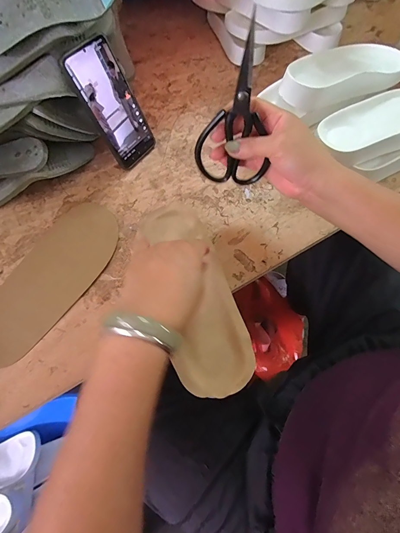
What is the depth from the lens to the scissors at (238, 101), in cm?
32.5
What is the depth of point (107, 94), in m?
0.434
